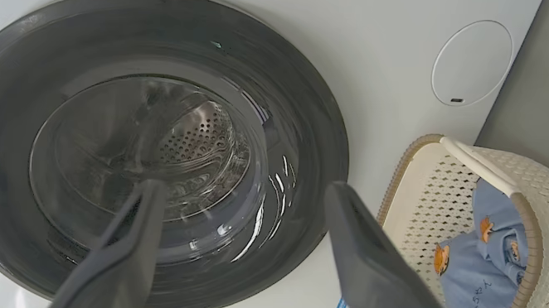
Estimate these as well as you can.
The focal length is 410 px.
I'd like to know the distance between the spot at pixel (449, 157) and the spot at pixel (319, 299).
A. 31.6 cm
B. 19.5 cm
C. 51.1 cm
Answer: A.
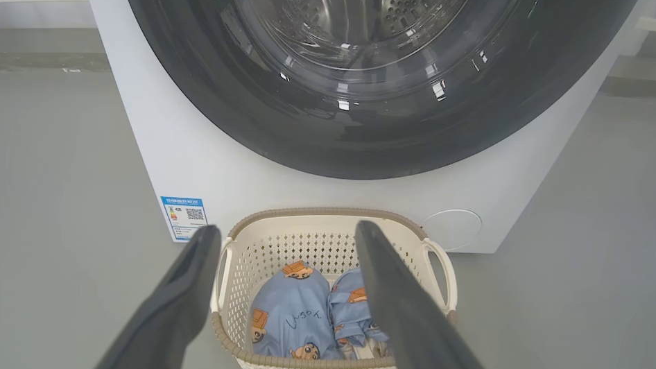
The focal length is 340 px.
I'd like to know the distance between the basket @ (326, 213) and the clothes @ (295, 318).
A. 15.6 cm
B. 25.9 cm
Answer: A.
